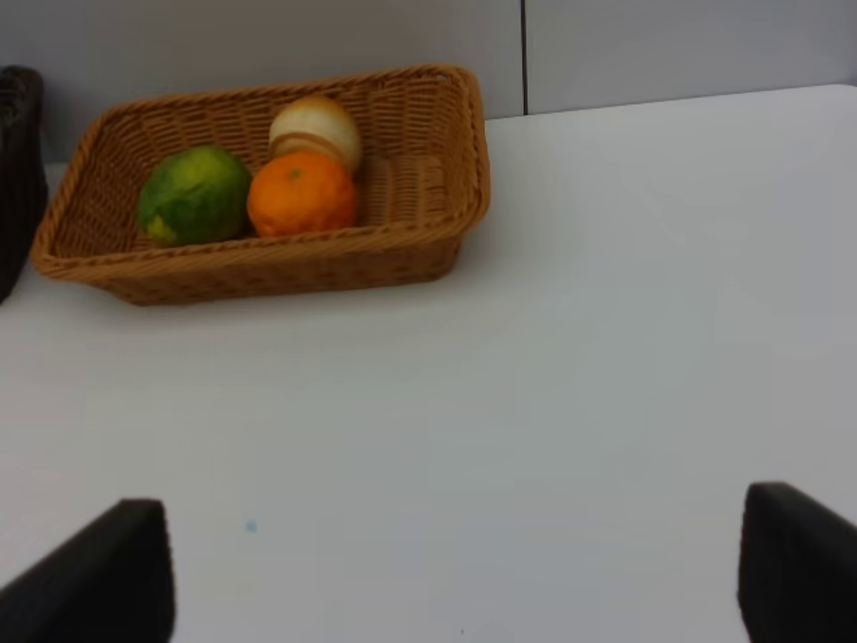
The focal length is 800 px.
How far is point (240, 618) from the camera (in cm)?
39.7
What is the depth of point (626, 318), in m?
0.508
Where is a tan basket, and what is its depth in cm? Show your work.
Location: (269, 261)
Edge pixels: (46, 215), (489, 166)
Span in pixels = √((489 − 46)² + (215 − 166)²) = 446 px
Physical span ≈ 29.7 cm
Distance from the camera = focal length × physical span / span in pixels = 800 × 29.7 / 446 = 53.3 cm
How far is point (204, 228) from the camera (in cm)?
54.5
